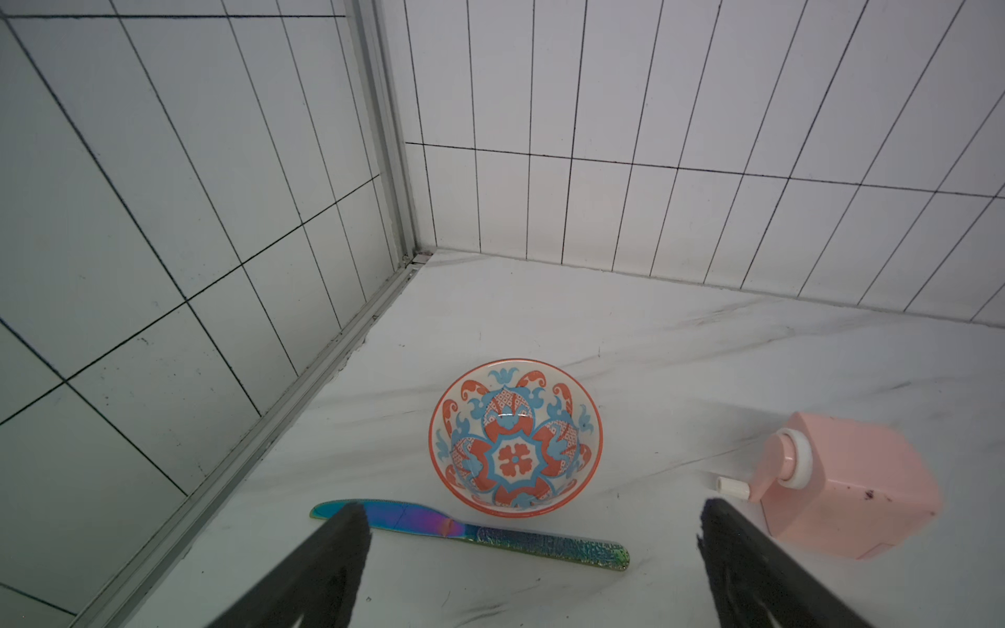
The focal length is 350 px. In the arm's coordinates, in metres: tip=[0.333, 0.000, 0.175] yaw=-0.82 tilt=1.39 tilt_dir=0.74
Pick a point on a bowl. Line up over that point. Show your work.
Bowl: pixel (517, 435)
Where the gripper would land: below the image
Gap right in the image ≈ 0.011 m
Gap up in the image ≈ 0.121 m
Image right, in the arm's axes = (cos(yaw), sin(yaw)) = (cos(-0.82), sin(-0.82)) = (0.682, -0.731)
Image up, in the arm's axes = (-sin(yaw), cos(yaw)) = (0.731, 0.682)
Move = gap right × image right + gap up × image up = 0.011 × (0.682, -0.731) + 0.121 × (0.731, 0.682) = (0.096, 0.074) m
Target = tip + move = (0.333, 0.000) + (0.096, 0.074) = (0.429, 0.074) m
Distance to move = √(0.096² + 0.074²) = 0.121 m
Lined up to begin with (within 0.02 m)? 0.121 ≥ 0.02, so no
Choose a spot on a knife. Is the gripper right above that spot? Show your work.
Knife: pixel (490, 534)
Where the gripper would land: below the image
Gap right in the image ≈ -0.007 m
Gap up in the image ≈ 0.060 m
Image right, in the arm's axes = (cos(yaw), sin(yaw)) = (cos(-0.82), sin(-0.82)) = (0.682, -0.731)
Image up, in the arm's axes = (-sin(yaw), cos(yaw)) = (0.731, 0.682)
Move = gap right × image right + gap up × image up = -0.007 × (0.682, -0.731) + 0.060 × (0.731, 0.682) = (0.039, 0.046) m
Target = tip + move = (0.333, 0.000) + (0.039, 0.046) = (0.372, 0.046) m
Distance to move = √(0.039² + 0.046²) = 0.060 m
Lined up (within 0.02 m)? 0.060 ≥ 0.02, so no
